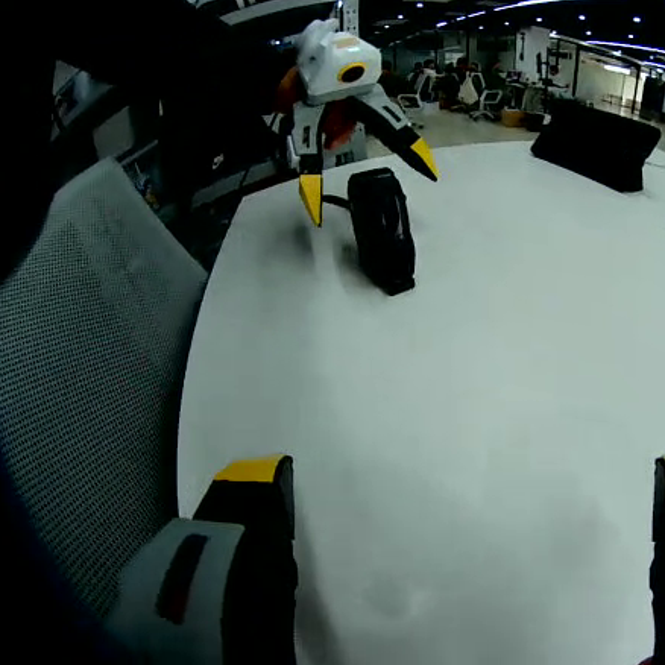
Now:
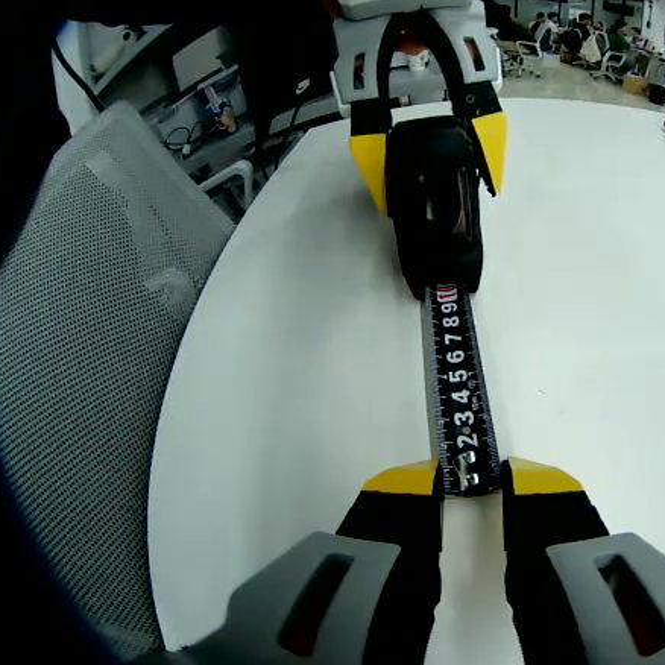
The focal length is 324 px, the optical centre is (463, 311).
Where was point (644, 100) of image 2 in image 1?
[521, 131]
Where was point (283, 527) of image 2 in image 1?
[322, 443]
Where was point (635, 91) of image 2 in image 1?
[513, 124]
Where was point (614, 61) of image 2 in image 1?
[490, 99]
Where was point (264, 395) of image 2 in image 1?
[283, 366]
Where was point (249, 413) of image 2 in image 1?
[274, 381]
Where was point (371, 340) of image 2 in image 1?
[354, 316]
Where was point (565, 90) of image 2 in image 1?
[446, 136]
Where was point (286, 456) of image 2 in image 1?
[312, 396]
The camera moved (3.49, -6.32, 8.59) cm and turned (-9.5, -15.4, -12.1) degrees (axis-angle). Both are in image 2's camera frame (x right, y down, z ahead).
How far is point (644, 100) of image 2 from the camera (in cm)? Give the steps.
In image 1: (521, 131)
Lens distortion: too large to triangulate
Estimated depth ~ 297.3 cm
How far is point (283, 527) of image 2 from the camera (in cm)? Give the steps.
In image 1: (322, 443)
Lens distortion: too large to triangulate
Estimated depth ~ 10.3 cm
